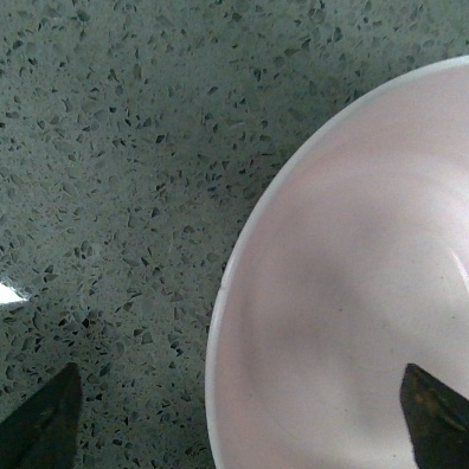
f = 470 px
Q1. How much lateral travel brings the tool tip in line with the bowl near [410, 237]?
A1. right by 0.052 m

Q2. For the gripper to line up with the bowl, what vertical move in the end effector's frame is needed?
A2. up by 0.012 m

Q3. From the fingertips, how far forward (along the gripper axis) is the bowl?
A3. 0.042 m

